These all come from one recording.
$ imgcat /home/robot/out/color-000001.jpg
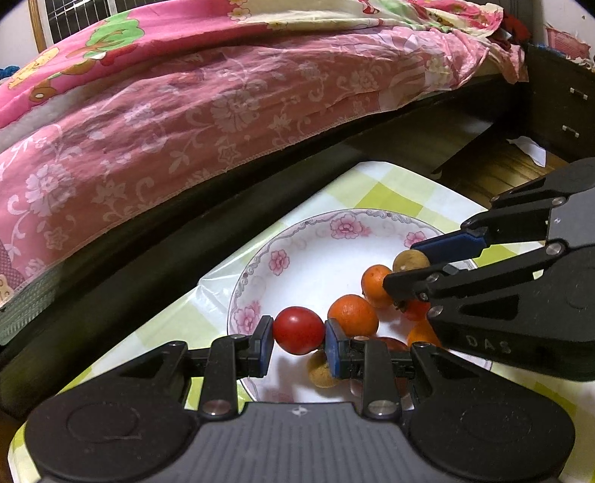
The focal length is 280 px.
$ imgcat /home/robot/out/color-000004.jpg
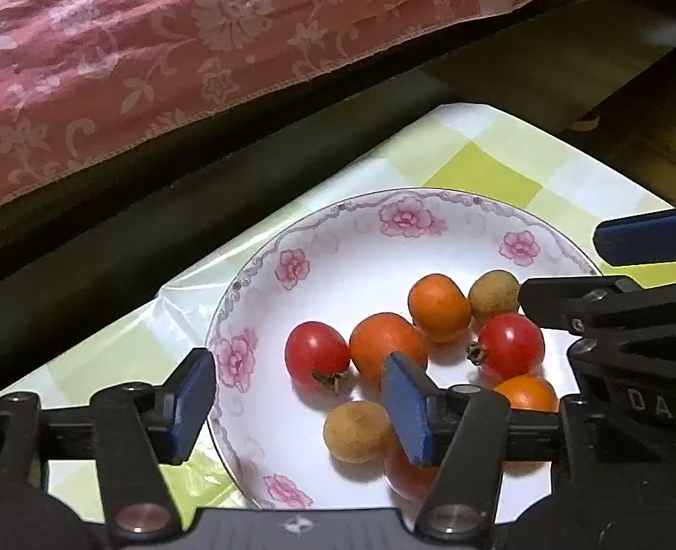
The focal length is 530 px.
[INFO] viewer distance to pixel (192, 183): 26.1cm
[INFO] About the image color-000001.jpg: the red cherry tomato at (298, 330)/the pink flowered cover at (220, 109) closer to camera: the red cherry tomato
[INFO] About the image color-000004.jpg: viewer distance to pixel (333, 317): 24.8cm
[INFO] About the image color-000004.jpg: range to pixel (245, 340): 22.9cm
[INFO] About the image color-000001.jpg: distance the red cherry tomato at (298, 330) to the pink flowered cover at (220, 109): 17.8cm
